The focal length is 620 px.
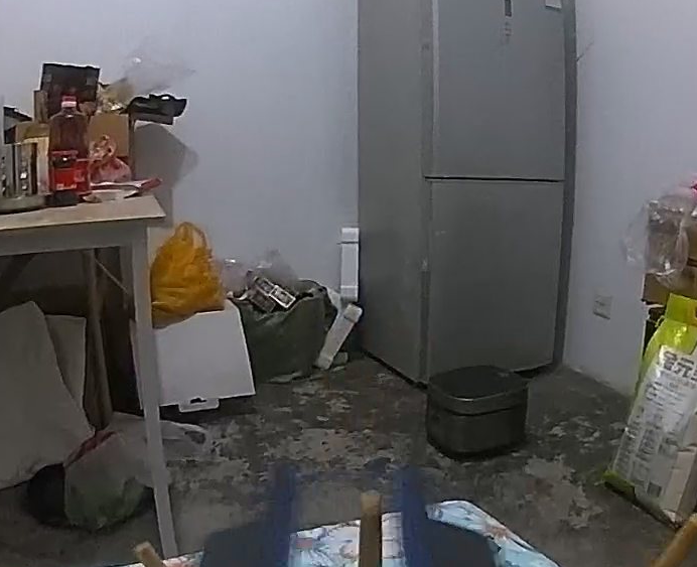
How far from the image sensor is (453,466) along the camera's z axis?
5.391 ft

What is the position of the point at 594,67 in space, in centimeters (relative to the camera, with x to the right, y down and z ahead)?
(93.2, -83.5, 213.5)

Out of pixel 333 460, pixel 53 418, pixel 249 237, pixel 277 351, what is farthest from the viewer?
pixel 249 237

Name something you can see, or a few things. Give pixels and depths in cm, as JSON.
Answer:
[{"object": "rice sack", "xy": [688, 406], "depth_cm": 128.1}, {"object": "dark cooker", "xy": [476, 411], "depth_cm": 164.0}, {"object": "grey fridge", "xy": [466, 154], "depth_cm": 204.5}]

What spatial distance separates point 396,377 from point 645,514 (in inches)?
45.52

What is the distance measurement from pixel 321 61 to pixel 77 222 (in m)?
1.63

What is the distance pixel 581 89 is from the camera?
2.22 meters

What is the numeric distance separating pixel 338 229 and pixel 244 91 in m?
0.68

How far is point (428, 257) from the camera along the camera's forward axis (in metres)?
2.08

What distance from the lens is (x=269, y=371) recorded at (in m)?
2.20

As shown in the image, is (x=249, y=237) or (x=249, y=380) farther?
(x=249, y=237)

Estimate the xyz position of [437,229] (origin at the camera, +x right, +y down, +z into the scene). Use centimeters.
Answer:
(29.8, -18.4, 205.9)

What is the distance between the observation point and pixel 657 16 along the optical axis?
1.82m

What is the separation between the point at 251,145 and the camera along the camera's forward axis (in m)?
2.38

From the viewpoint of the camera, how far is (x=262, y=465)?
163.3 cm

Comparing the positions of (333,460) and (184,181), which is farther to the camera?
(184,181)

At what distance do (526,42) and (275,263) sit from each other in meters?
1.22

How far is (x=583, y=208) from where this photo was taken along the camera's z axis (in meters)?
2.28
